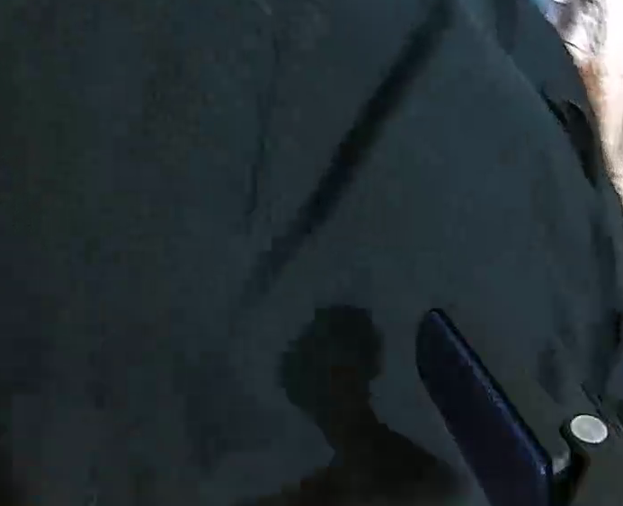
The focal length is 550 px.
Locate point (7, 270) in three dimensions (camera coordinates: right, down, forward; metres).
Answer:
(-0.047, 0.004, 0.077)

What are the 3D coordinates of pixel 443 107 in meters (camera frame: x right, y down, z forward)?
(0.042, -0.043, 0.165)

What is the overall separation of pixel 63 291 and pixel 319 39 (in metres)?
0.09

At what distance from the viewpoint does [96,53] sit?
0.283ft

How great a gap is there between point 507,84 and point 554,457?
5.89 inches

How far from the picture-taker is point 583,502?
66 millimetres

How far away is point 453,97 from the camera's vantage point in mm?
169

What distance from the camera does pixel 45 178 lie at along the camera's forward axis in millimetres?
81

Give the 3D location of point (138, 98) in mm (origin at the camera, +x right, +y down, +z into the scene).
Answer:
(-31, -28, 93)

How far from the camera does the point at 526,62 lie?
225 millimetres

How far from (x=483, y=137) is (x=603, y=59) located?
268 millimetres

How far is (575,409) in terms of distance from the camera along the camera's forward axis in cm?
8.3

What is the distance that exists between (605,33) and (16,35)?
42.1 cm

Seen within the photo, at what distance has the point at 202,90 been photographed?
101mm

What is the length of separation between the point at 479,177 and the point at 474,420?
97 mm

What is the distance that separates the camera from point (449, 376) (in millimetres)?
102

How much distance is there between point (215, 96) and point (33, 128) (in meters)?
0.04

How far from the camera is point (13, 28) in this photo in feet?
0.24
